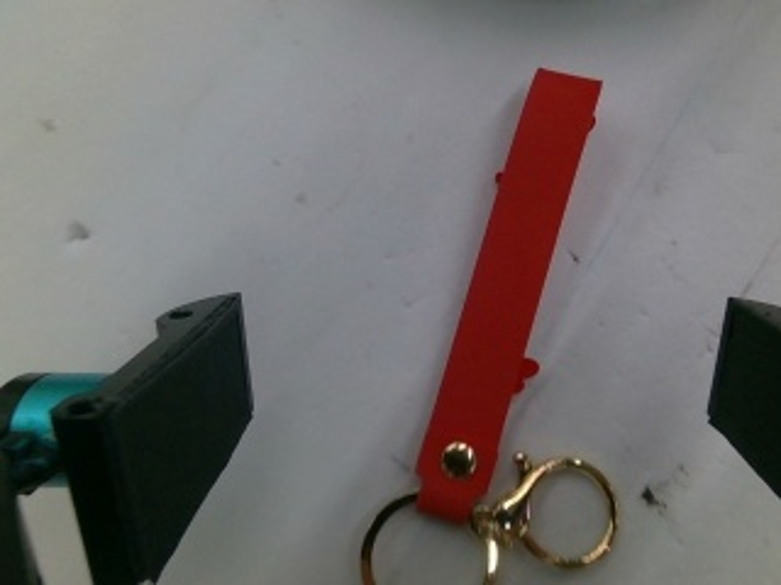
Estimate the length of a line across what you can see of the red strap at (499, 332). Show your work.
Real size ≈ 10.6 cm
Edges: (447, 518), (573, 75)
Size in pixels = √((573 − 447)² + (518 − 75)²) = 461 px
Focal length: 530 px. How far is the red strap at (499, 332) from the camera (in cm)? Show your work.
Depth = focal length × real size ÷ size in pixels = 530 × 10.6 ÷ 461 = 12.2 cm
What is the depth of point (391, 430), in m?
0.125
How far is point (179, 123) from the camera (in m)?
0.143
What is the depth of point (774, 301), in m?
0.129
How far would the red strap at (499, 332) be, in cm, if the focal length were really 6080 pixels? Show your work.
Depth = focal length × real size ÷ size in pixels = 6080 × 10.6 ÷ 461 = 139.8 cm
